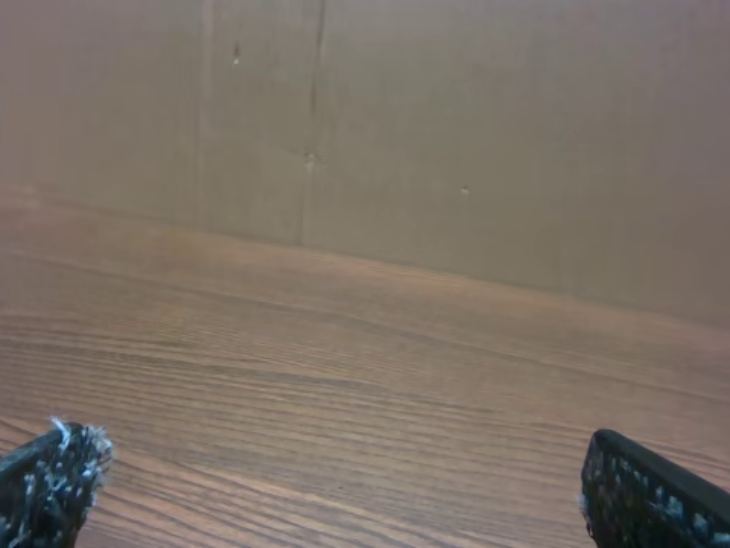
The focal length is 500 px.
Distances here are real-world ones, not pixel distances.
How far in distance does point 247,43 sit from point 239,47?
0.011m

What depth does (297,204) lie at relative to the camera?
0.641 m

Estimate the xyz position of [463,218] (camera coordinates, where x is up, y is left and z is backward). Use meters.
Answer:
(0.068, -0.120, -0.612)

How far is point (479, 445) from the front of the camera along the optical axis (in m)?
0.368

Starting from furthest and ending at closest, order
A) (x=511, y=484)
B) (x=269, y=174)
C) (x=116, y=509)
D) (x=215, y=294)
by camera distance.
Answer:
1. (x=269, y=174)
2. (x=215, y=294)
3. (x=511, y=484)
4. (x=116, y=509)

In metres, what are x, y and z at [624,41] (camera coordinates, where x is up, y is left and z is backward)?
(0.236, -0.263, -0.506)

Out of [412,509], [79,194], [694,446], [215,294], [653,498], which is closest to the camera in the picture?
[653,498]

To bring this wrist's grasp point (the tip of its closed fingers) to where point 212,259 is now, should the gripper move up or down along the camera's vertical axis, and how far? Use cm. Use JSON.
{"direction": "up", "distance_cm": 5.2}

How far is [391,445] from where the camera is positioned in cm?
35.5

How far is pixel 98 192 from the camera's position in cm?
67.8

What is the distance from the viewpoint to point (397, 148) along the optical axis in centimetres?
59.2

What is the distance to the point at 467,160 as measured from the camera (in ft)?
1.915

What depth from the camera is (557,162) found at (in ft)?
1.859

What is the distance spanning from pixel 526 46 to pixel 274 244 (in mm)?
377

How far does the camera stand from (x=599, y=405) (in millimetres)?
431

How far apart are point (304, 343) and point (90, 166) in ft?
1.446

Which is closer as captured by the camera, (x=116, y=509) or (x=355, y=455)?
(x=116, y=509)

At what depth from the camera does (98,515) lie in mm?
273

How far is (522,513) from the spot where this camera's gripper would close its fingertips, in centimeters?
27.2

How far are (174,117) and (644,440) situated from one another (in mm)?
614

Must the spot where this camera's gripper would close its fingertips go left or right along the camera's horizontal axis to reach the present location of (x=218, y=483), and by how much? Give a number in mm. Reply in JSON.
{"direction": "left", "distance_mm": 88}

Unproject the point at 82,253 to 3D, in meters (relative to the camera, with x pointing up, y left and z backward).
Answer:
(0.024, 0.328, -0.559)

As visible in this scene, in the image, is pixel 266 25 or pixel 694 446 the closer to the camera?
pixel 694 446

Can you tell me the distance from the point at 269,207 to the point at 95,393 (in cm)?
34.7

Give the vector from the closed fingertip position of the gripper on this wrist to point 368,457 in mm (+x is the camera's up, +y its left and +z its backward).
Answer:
(-92, -6, -247)

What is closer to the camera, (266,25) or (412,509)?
(412,509)

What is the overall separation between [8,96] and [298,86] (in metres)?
0.409
